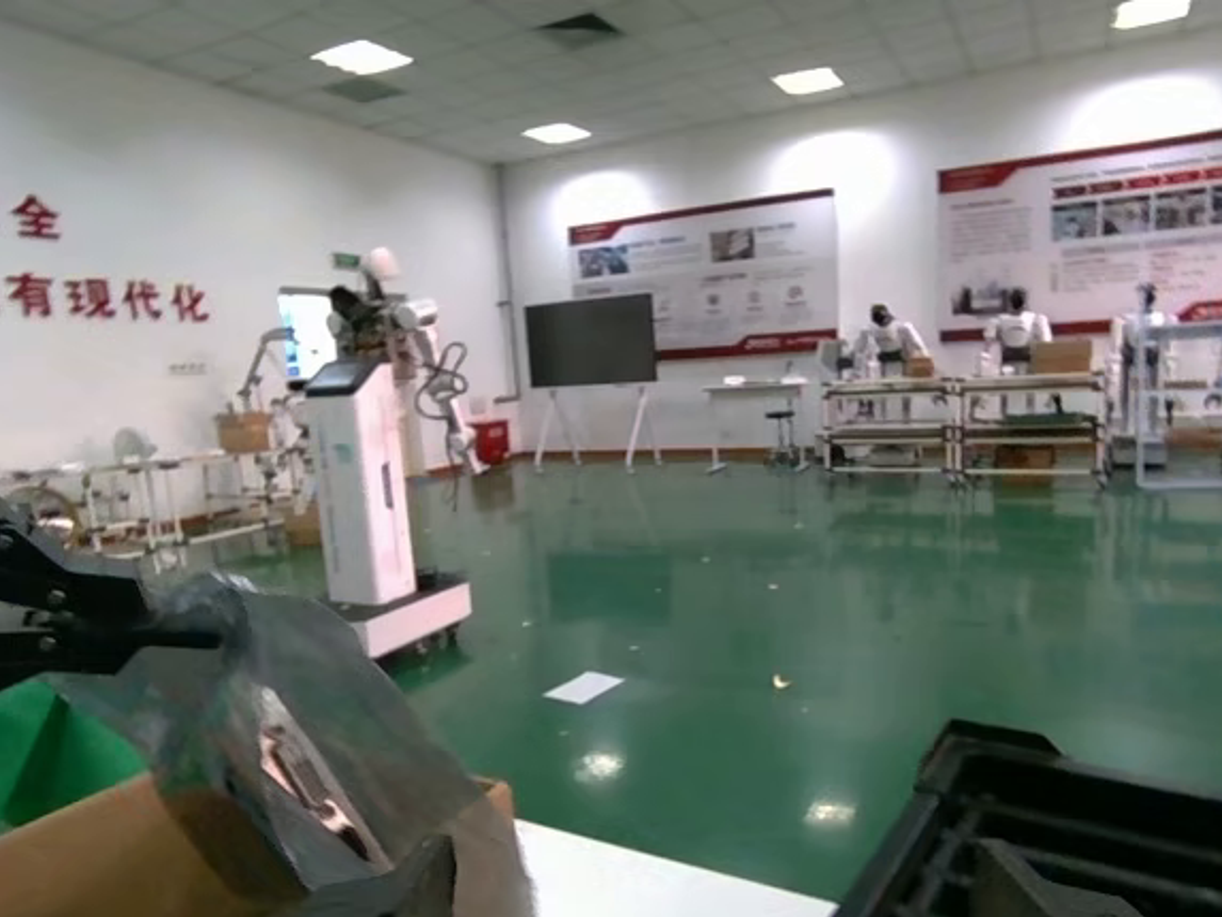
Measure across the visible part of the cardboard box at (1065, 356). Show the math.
True span ≈ 35.0 cm
Endpoints: (1033, 356), (1090, 356)
Span in pixels = 1090 - 1033 = 57 px
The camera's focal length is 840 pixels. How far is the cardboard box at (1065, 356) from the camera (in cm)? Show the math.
Depth = focal length · true span / span in pixels = 840 · 35.0 / 57 = 515.8 cm
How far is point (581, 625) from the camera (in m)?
3.560
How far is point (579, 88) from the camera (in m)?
6.143
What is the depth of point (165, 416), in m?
5.599
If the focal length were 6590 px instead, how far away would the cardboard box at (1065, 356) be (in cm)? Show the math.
Depth = focal length · true span / span in pixels = 6590 · 35.0 / 57 = 4046.5 cm
